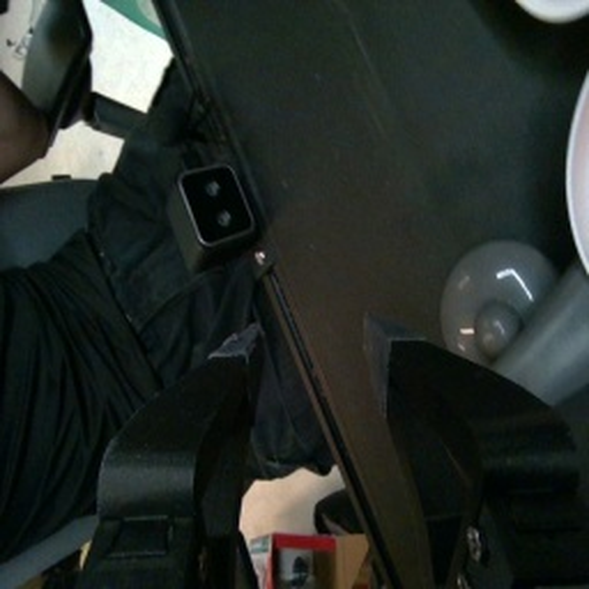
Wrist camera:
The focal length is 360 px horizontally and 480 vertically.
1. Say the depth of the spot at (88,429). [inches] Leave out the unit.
18.2
